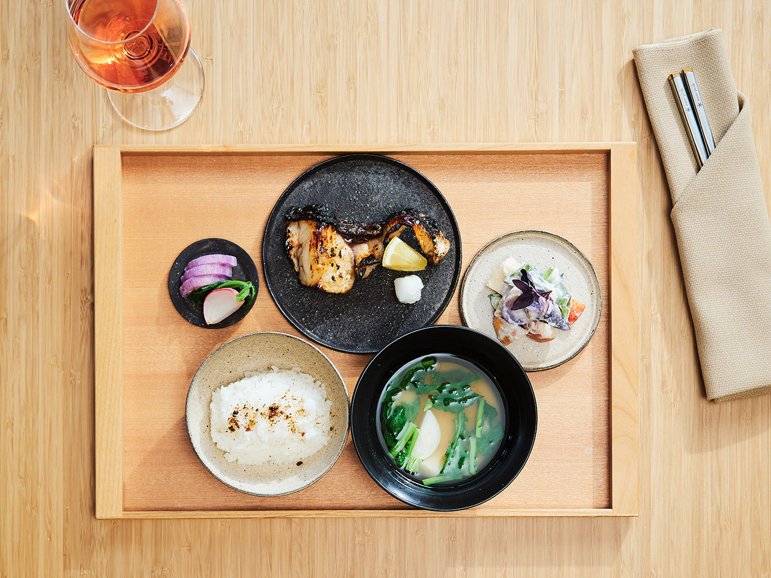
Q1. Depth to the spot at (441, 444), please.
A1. around 19 inches

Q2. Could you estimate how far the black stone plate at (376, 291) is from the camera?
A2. around 20 inches

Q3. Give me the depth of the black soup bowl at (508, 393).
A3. around 19 inches

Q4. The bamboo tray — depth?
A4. around 20 inches

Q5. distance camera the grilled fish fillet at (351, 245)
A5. around 20 inches

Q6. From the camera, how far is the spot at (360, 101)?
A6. around 21 inches

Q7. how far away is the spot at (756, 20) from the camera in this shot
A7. around 21 inches

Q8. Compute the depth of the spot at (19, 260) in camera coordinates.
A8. around 21 inches

